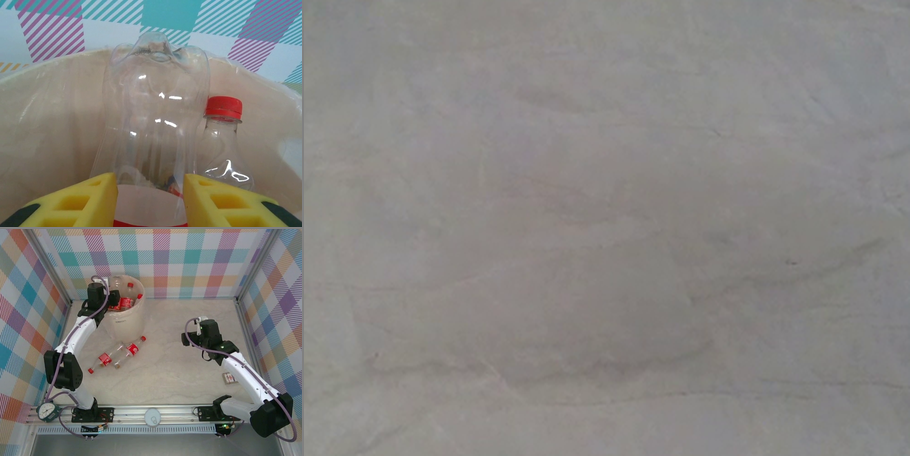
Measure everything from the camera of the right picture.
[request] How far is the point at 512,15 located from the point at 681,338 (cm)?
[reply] 21.0
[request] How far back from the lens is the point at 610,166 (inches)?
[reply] 14.2
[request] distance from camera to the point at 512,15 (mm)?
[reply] 411
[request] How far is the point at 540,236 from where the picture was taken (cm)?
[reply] 34.2
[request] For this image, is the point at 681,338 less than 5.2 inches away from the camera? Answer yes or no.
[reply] no
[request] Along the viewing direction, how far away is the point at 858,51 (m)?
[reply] 0.398
